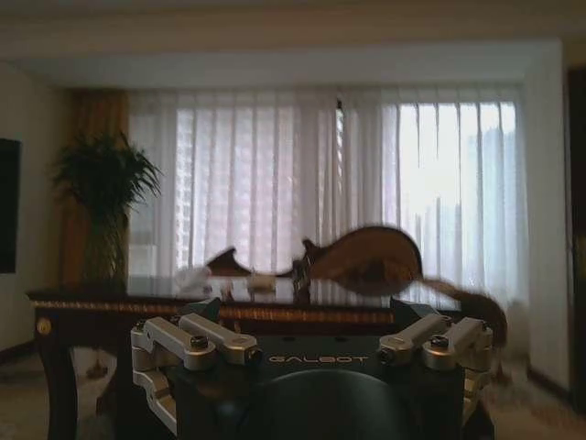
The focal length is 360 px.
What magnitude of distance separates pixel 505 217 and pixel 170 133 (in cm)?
307.6

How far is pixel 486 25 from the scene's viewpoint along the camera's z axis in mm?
2216

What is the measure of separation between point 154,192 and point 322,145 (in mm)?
1610

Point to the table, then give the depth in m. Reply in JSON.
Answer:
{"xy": [110, 308], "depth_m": 0.971}

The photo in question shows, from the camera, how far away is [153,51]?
7.998 feet

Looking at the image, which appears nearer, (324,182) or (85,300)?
(85,300)

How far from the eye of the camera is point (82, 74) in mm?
2847

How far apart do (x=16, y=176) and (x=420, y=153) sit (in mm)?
3150

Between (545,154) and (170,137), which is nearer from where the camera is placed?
(545,154)

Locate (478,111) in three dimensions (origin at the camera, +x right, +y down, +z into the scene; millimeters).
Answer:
(1660, -968, 3108)

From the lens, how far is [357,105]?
3.217 metres

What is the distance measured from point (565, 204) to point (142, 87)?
3.290 m

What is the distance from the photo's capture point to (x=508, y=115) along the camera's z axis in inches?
120.98

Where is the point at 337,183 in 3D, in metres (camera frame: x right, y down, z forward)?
(0.434, -0.340, 3.188)

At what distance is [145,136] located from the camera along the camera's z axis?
339.4cm

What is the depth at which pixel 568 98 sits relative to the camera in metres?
2.078

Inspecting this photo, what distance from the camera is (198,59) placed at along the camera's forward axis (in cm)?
254.9

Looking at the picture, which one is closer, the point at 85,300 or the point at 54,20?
the point at 85,300
